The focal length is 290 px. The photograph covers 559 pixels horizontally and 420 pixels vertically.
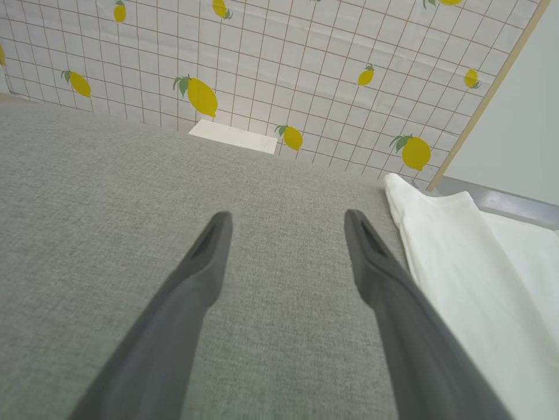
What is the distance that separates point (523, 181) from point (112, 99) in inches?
50.06

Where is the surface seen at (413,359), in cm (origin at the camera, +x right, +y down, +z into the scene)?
(2.9, 3.2, 6.3)

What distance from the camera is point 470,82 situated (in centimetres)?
61.4

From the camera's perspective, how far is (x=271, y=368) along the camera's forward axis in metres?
0.12

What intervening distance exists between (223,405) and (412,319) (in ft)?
0.27

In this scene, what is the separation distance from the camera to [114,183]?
0.19 meters

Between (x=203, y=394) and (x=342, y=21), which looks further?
(x=342, y=21)

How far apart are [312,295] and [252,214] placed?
0.07m

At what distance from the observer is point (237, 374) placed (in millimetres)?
119

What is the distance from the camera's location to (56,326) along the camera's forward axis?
116 mm

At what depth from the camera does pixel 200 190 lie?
20.4 centimetres

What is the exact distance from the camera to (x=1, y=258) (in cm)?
13.2

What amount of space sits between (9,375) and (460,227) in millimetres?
290

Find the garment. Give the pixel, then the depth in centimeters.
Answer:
[517, 280], 20.2 centimeters

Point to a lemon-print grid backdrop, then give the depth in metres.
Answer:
(254,70), 0.651 metres

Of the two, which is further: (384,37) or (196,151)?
(384,37)

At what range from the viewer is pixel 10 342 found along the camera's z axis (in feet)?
0.35

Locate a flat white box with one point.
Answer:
(234,136)

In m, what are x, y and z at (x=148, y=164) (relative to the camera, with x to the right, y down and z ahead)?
(-0.100, -0.035, 0.215)
